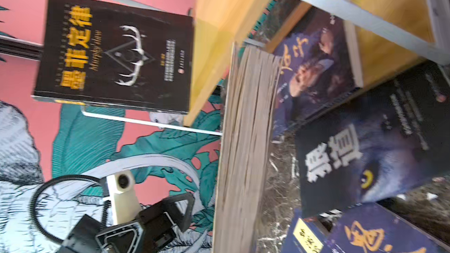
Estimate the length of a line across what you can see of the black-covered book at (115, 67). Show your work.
Physical span ~ 14.6 cm
Endpoints: (109, 105), (125, 6)
Span in the image = sqrt((125 - 109)**2 + (105 - 6)**2) = 100 px
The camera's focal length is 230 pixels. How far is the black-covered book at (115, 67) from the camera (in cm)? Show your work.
Distance = focal length * physical span / span in the image = 230 * 14.6 / 100 = 33.6 cm
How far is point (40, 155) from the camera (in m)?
0.708
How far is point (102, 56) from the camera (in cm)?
34.1
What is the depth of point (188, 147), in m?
0.875
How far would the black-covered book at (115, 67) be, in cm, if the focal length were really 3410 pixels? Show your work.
Distance = focal length * physical span / span in the image = 3410 * 14.6 / 100 = 497.9 cm
